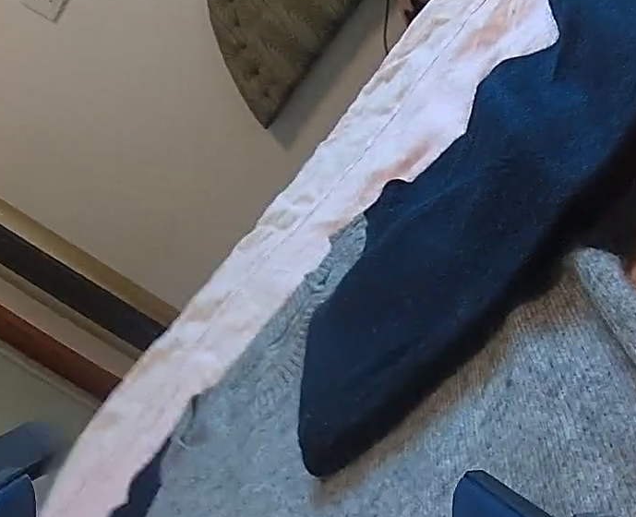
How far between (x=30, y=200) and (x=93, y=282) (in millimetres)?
303

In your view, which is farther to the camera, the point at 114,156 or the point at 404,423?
the point at 114,156

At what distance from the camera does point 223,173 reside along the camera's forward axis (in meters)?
1.358

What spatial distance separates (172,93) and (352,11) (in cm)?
38.2

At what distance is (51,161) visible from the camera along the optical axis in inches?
53.04

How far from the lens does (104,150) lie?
1.341 metres

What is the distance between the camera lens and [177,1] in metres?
1.233

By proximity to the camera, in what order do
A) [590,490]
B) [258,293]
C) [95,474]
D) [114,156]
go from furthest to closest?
[114,156] > [95,474] > [258,293] > [590,490]

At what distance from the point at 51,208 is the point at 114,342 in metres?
0.343

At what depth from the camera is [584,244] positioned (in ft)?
0.539

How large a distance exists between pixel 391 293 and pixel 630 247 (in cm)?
10.0

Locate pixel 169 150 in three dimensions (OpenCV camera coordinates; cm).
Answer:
(-29.3, -21.8, 134.1)

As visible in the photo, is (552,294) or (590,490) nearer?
(590,490)

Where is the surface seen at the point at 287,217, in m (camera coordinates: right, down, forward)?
(-0.024, -0.033, 0.552)

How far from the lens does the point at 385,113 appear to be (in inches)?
19.20

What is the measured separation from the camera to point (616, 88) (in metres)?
0.165

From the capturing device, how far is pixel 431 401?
0.668ft

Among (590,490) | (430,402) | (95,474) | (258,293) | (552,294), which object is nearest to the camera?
(590,490)

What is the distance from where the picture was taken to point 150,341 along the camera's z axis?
1.269 meters

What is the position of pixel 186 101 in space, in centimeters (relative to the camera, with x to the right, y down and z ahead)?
(-25.1, -31.0, 130.3)

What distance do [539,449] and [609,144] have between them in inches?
2.92

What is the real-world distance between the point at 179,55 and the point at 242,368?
1.006 meters

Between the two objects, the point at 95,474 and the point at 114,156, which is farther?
the point at 114,156
